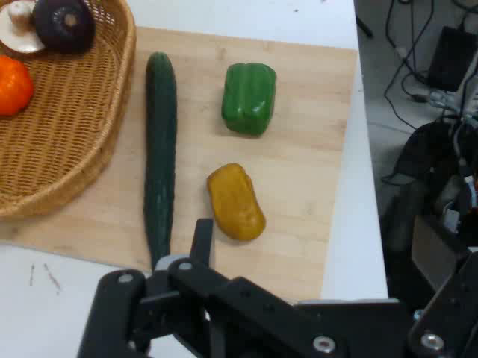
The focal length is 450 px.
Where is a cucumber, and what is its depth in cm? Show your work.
Pixel: (161, 101)
Edges: (146, 161), (174, 162)
Size in pixels = √((174 − 146)² + (162 − 161)²) = 28 px
True size ≈ 3.4 cm
Distance = focal length × true size ÷ size in pixels = 450 × 3.4 ÷ 28 = 54.6 cm
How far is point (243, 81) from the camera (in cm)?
55.1
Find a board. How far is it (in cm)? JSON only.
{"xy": [291, 163], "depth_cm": 56.6}
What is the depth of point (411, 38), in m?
1.780
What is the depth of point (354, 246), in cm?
51.8
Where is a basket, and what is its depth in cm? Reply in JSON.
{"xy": [57, 145], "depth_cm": 59.8}
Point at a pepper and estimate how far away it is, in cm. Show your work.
Pixel: (249, 87)
Edges: (244, 133), (253, 63)
Size in pixels = √((253 − 244)² + (133 − 63)²) = 71 px
True size ≈ 8.7 cm
Distance = focal length × true size ÷ size in pixels = 450 × 8.7 ÷ 71 = 55.1 cm
